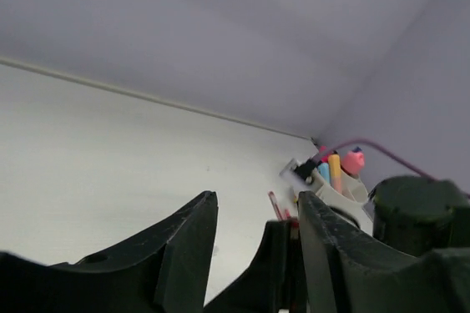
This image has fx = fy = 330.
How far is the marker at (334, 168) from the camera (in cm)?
67.8
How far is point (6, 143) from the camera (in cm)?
41.1
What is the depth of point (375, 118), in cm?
95.5
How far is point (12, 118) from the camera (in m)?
0.45
